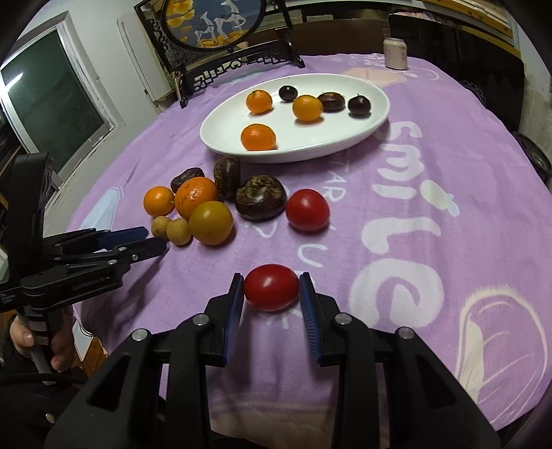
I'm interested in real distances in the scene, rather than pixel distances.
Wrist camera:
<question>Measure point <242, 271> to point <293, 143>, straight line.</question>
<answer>They're about 15.5 centimetres apart.</answer>
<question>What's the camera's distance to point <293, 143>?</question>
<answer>Roughly 23.0 centimetres.</answer>
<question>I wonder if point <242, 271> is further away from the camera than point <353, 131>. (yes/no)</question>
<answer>No</answer>
